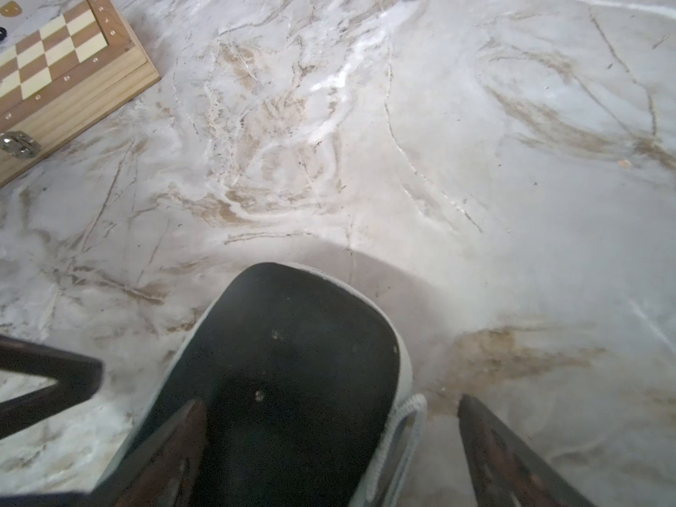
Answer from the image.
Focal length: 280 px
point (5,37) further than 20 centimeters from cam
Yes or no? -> yes
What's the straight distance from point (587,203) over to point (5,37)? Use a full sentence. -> Measured point to point, point (587,203) and point (5,37) are 70.7 centimeters apart.
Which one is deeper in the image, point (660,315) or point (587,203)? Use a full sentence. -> Ranking point (587,203) and point (660,315) by depth, the farther comes out as point (587,203).
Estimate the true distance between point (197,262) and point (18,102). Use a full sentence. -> As the crow flies, point (197,262) to point (18,102) is 21.1 centimeters.
